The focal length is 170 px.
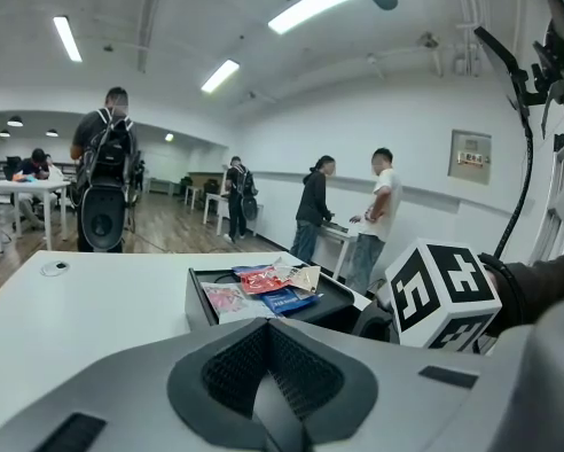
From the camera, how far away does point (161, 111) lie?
10.056 ft

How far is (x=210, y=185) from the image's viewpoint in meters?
4.748

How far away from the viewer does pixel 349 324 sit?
0.267m

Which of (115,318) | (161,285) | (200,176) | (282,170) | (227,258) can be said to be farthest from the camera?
(200,176)

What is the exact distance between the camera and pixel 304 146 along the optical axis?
299.3cm

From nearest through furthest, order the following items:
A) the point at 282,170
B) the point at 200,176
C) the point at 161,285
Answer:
the point at 161,285
the point at 282,170
the point at 200,176

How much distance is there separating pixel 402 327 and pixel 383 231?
1.577 m

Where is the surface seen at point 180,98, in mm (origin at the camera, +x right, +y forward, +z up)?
(-2330, 3210, 3099)

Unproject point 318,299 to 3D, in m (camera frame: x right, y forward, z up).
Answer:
(0.058, 0.259, -0.116)

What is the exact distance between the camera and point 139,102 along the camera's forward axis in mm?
2652

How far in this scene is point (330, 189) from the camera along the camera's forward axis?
2682 mm

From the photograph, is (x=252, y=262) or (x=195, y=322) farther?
(x=252, y=262)

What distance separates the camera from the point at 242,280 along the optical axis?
22.5 centimetres

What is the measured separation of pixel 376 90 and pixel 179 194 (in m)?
5.843

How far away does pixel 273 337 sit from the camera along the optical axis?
92 millimetres

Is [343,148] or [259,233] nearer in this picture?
[343,148]

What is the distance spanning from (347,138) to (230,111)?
3.412m

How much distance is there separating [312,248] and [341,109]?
2.270 m

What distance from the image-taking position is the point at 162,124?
10.511 feet

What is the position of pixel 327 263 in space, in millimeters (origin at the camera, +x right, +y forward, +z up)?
(693, 2581, -562)

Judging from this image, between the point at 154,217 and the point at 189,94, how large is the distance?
3.085 metres

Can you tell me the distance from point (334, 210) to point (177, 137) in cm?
499.9

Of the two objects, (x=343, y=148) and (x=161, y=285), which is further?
(x=343, y=148)
